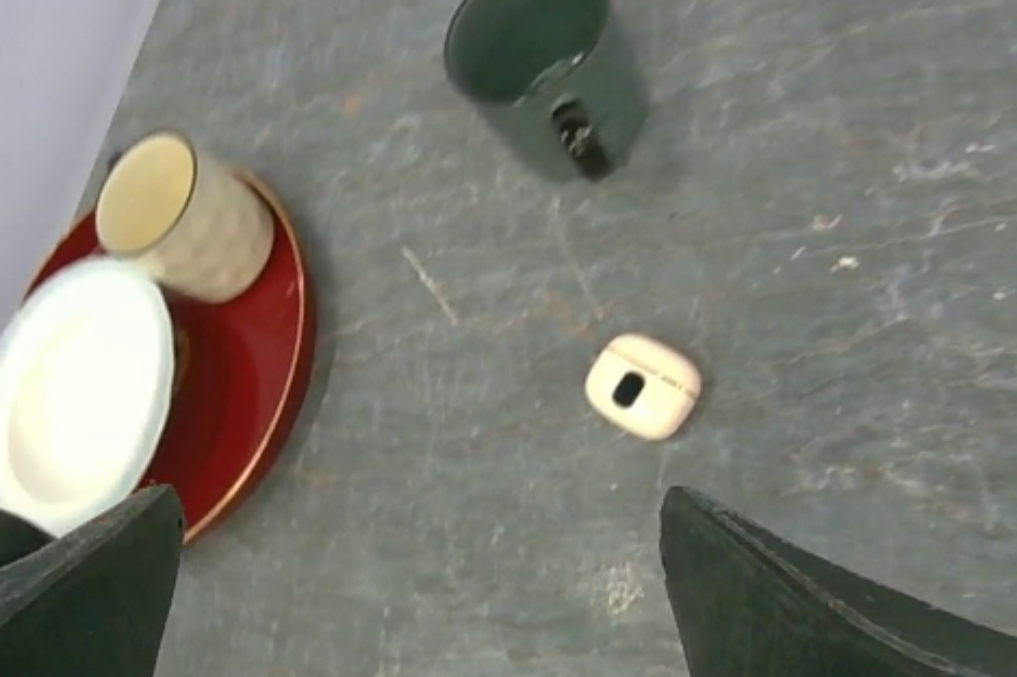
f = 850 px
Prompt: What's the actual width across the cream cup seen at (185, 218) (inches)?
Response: Looks like 4.6 inches.

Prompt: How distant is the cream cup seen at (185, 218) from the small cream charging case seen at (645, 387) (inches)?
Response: I'd say 11.4 inches.

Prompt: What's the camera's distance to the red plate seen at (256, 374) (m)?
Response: Roughly 0.561 metres from the viewpoint.

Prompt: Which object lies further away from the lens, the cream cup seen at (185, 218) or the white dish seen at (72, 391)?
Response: My answer is the white dish.

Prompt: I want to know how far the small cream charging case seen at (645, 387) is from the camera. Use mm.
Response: 410 millimetres, roughly.

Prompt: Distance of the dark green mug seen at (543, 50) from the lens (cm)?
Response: Maybe 47.9 centimetres.

